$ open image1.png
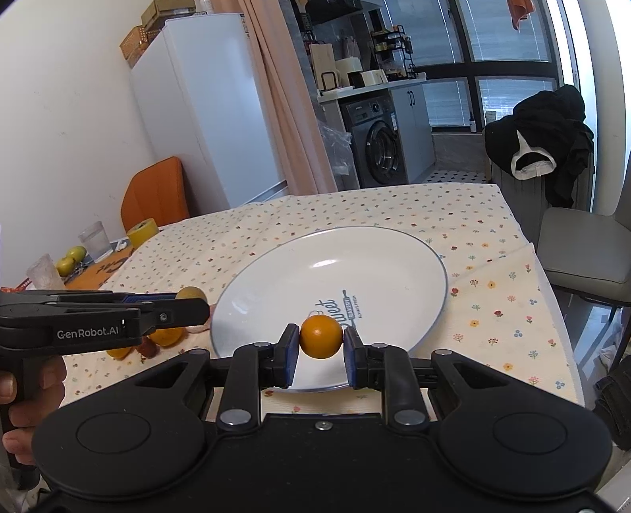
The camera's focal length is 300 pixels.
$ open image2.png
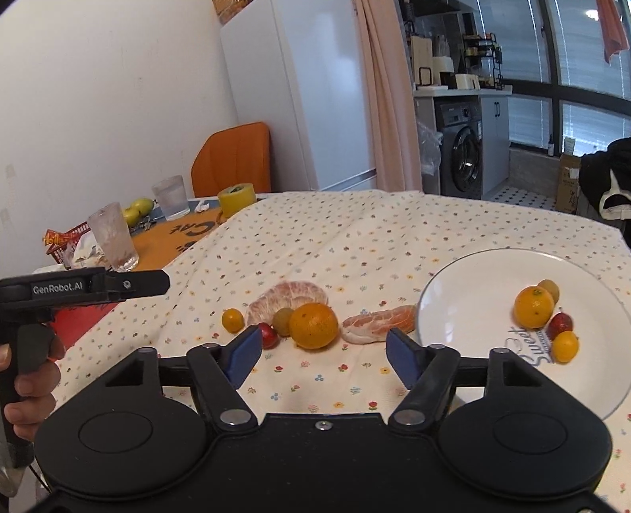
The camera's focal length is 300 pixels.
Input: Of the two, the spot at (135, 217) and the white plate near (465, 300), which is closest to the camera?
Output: the white plate near (465, 300)
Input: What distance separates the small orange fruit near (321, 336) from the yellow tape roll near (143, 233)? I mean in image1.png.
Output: 63.8 centimetres
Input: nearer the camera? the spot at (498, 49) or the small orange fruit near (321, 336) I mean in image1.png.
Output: the small orange fruit near (321, 336)
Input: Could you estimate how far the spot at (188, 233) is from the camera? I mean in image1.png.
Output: 59.7 centimetres
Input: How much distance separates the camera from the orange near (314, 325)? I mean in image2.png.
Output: 24.2 centimetres
